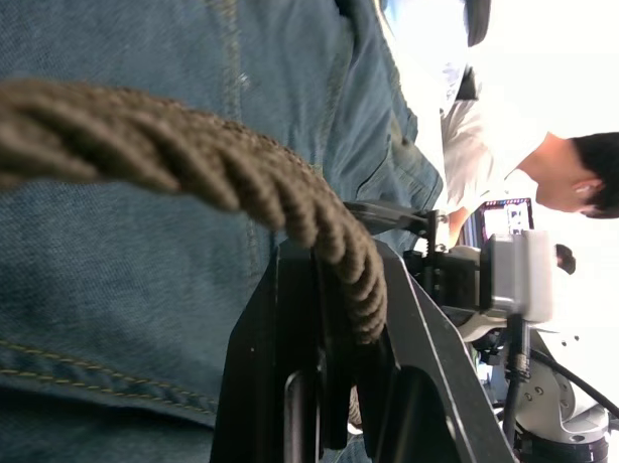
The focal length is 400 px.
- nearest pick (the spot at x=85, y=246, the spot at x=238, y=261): spot at x=85, y=246
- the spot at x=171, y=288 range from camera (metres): 0.146
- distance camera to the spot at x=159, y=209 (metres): 0.145
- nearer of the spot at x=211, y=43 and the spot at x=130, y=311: spot at x=130, y=311
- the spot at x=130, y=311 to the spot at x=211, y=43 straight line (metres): 0.126
